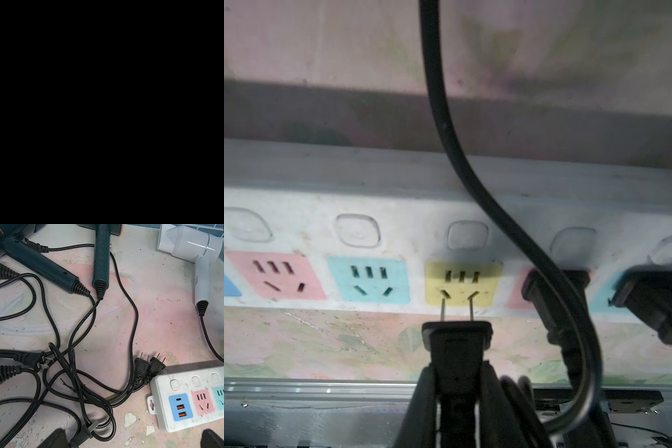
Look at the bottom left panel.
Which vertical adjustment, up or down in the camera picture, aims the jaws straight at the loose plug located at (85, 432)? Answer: Down
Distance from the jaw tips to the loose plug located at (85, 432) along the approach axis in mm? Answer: 66 millimetres
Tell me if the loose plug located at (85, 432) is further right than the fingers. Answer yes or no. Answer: No
